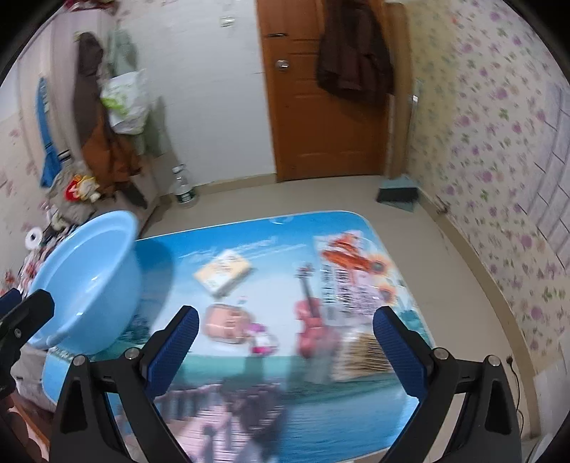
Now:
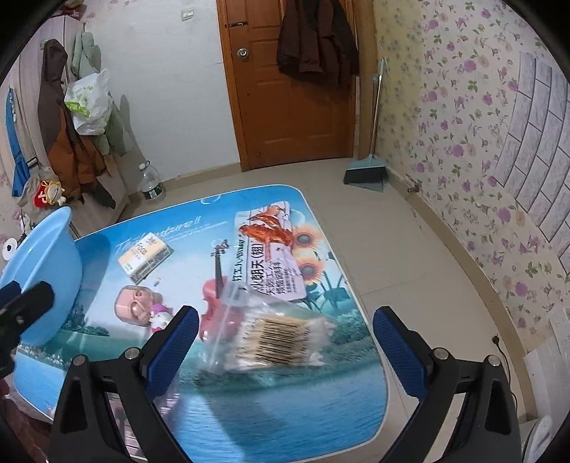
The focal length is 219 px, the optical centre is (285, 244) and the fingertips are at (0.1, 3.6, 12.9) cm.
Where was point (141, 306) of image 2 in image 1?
[236, 326]
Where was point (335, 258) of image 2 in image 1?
[405, 285]
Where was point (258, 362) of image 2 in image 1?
[361, 371]
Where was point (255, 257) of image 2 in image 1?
[342, 282]
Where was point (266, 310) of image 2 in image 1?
[363, 329]
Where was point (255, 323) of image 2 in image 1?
[356, 340]
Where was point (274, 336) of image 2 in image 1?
[374, 350]
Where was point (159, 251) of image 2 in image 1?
[244, 270]
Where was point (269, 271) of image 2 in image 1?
[357, 295]
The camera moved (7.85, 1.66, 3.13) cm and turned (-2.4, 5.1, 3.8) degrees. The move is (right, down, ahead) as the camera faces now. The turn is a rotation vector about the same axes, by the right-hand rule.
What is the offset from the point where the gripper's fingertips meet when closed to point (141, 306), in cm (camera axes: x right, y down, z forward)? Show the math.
Same point in image 1: (236, 326)
Lens distortion: too large to triangulate
Depth: about 17.0 cm
Right of the camera: about -13.9 cm
Down from the camera: about 6.0 cm
Offset = (right, down, depth) - fingertips = (-13.9, 6.0, 17.0) - (0.1, 3.6, 12.9) = (-14.0, 2.4, 4.1) cm
Would the fingertips close on that exact spot? no
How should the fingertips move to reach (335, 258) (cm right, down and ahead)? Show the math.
Same point in image 1: (405, 285)
Lens distortion: too large to triangulate
Depth: about 22.6 cm
Right of the camera: about 5.3 cm
Down from the camera: about 1.5 cm
Offset = (right, down, depth) - fingertips = (5.3, 1.5, 22.6) - (0.1, 3.6, 12.9) = (5.2, -2.1, 9.7) cm
Would the fingertips close on that exact spot? no
